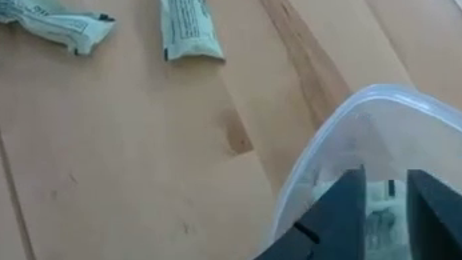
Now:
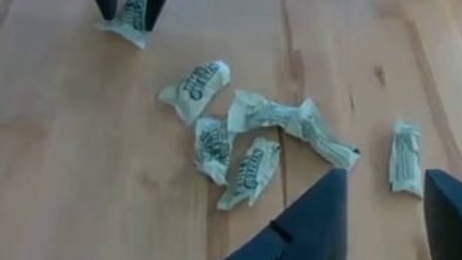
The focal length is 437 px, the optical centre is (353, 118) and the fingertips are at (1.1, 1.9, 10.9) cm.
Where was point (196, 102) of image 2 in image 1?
out of view
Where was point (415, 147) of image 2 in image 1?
out of view
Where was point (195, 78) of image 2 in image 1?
out of view
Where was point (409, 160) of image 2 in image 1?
[188, 10]
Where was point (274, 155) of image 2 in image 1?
out of view
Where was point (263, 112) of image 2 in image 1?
out of view
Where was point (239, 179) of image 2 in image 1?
out of view
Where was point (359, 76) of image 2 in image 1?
out of view
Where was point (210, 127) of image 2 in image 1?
out of view
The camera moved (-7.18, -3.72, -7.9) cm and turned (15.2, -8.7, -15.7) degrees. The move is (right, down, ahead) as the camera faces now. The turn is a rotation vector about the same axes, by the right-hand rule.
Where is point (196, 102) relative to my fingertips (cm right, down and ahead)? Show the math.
In image 1: out of view, so can't triangulate
Depth: about 27.7 cm
Right of the camera = (x - centre x) * depth / focal length = (196 - 353) * 27.7 / 437 = -10.0 cm
Down from the camera = (y - centre y) * depth / focal length = (102 - 118) * 27.7 / 437 = -1.0 cm
From the fingertips = (right, down, depth) - fingertips = (-10.0, -1.0, 27.7) - (1.1, 1.9, 10.9) = (-11.1, -2.9, 16.8) cm
Is that point where the fingertips would close? no
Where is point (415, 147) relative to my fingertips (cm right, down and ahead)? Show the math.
In image 1: out of view, so can't triangulate
Depth: about 29.9 cm
Right of the camera = (x - centre x) * depth / focal length = (415 - 353) * 29.9 / 437 = 4.2 cm
Down from the camera = (y - centre y) * depth / focal length = (147 - 118) * 29.9 / 437 = 2.0 cm
From the fingertips = (right, down, depth) - fingertips = (4.2, 2.0, 29.9) - (1.1, 1.9, 10.9) = (3.1, 0.1, 19.0) cm
Is that point where the fingertips would close? no
